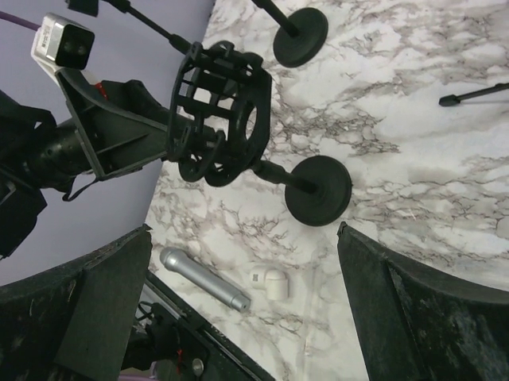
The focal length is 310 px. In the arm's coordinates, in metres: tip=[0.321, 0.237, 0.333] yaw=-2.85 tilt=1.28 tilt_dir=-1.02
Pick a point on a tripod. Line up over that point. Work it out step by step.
Tripod: pixel (453, 99)
Where the gripper would land: (415, 267)
Gap right in the picture ~ 0.080 m
Gap up in the picture ~ 0.192 m
Picture right, in the arm's axes = (cos(yaw), sin(yaw)) = (cos(-2.85), sin(-2.85)) = (-0.958, -0.287)
Picture up, in the arm's axes = (-sin(yaw), cos(yaw)) = (0.287, -0.958)
Move = gap right * picture right + gap up * picture up = 0.080 * (-0.958, -0.287) + 0.192 * (0.287, -0.958) = (-0.022, -0.207) m
Target = tip + move = (0.321, 0.237) + (-0.022, -0.207) = (0.299, 0.030) m
Length of the move = sqrt((-0.022)**2 + (-0.207)**2) = 0.208 m
Lined up already (within 0.02 m)? 0.208 >= 0.02, so no
